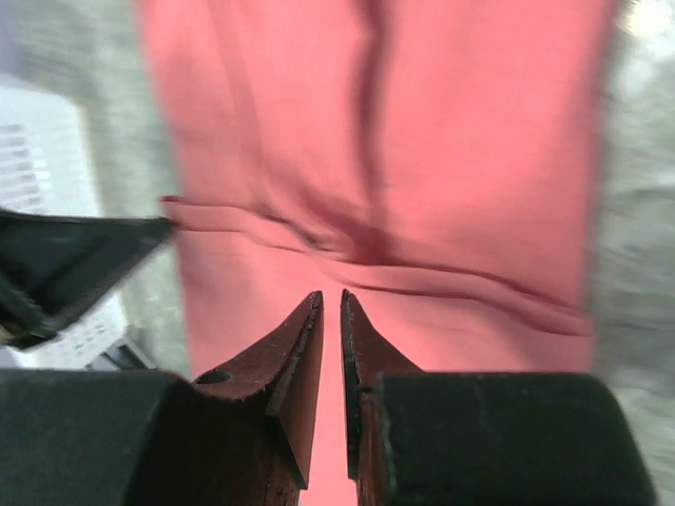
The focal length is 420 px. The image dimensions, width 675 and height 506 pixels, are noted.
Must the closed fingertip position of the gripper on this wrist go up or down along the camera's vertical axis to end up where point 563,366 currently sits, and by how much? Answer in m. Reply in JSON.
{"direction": "down", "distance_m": 0.020}

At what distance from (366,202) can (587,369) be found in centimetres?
10.0

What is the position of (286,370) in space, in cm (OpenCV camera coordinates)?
(-1.3, 2.6, 8.9)

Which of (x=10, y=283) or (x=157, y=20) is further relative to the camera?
(x=157, y=20)

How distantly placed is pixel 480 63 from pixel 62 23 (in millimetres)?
388

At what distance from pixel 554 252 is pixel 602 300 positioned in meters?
0.02

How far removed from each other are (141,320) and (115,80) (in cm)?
26.6

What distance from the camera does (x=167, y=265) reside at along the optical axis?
1.185 ft

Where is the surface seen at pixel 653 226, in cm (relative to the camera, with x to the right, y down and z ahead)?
(8.7, -0.7, 11.5)

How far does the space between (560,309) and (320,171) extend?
0.11 meters

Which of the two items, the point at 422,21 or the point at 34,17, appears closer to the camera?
the point at 422,21

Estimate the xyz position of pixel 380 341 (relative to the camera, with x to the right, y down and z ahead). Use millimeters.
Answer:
(8, 21, 97)

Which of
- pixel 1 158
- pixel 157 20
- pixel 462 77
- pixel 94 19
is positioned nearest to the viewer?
pixel 462 77

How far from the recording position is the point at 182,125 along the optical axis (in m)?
0.26

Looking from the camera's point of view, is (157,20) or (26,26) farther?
(26,26)

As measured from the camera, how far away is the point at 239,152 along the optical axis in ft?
0.75

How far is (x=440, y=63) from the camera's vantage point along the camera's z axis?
13.6 centimetres

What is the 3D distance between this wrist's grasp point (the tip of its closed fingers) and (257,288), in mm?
116

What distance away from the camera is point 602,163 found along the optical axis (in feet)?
0.39

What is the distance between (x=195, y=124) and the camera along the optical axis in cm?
25.0

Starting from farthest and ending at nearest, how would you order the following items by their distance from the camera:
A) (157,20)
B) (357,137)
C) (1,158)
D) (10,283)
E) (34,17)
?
(34,17) > (1,158) > (157,20) > (10,283) > (357,137)

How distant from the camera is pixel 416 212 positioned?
0.520ft

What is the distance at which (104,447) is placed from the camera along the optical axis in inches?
1.26

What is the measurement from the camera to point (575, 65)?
113 mm

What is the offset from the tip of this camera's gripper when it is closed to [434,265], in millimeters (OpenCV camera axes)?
(39, -13, 9)

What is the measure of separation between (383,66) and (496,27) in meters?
0.04

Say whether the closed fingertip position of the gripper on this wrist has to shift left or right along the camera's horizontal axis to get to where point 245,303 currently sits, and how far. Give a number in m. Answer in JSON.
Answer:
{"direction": "left", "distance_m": 0.059}
